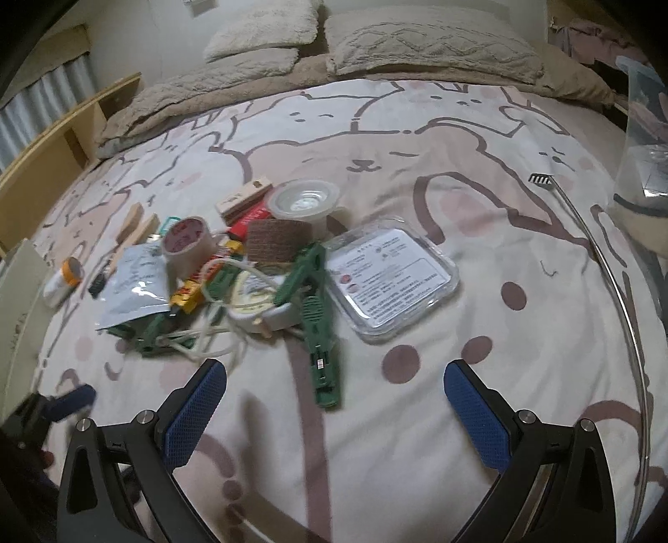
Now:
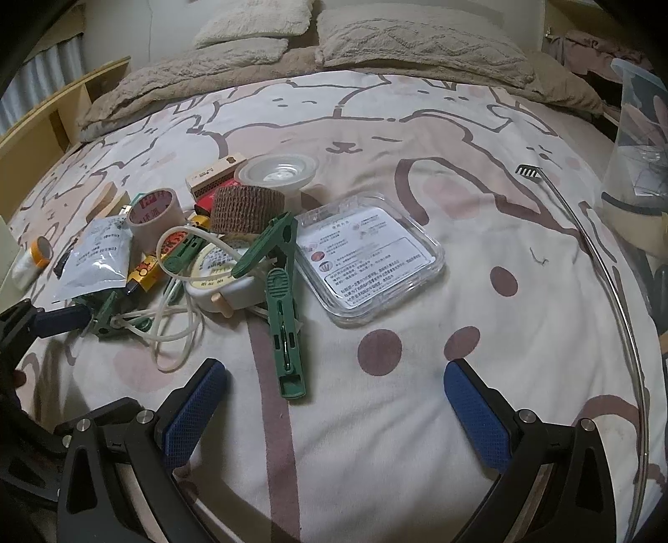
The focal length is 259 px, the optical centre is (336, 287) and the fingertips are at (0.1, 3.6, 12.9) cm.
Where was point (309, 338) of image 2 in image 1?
[341, 354]
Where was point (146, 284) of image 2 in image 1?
[188, 307]
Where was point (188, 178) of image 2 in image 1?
[217, 203]
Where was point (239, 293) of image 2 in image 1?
[278, 316]
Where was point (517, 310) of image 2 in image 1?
[526, 321]
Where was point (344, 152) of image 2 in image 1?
[364, 171]
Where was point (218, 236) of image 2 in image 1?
[253, 264]
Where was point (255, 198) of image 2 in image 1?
[286, 230]
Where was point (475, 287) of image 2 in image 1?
[487, 301]
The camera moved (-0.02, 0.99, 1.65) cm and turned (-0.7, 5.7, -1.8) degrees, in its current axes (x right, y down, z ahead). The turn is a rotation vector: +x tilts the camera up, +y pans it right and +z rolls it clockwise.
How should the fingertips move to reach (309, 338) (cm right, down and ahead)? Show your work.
In image 1: (341, 354)
Lens distortion: too large to triangulate
Depth by eye: about 11.4 cm
Right of the camera = (x - centre x) * depth / focal length = (309 - 336) * 11.4 / 259 = -1.2 cm
Down from the camera = (y - centre y) * depth / focal length = (338 - 287) * 11.4 / 259 = 2.2 cm
From the fingertips = (right, down, depth) - fingertips = (-1.2, 2.2, 11.4) - (0.1, 3.6, 12.9) = (-1.3, -1.4, -1.5) cm
Would closing now pinch that exact spot? maybe
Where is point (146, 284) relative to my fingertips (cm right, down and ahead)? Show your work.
In image 1: (188, 307)
Lens distortion: too large to triangulate
Depth by eye: about 12.5 cm
Right of the camera: about -11.4 cm
Down from the camera: about -0.2 cm
From the fingertips = (right, down, depth) - fingertips = (-11.4, -0.2, 12.5) - (0.1, 3.6, 12.9) = (-11.5, -3.8, -0.4) cm
Would closing now pinch that exact spot? no
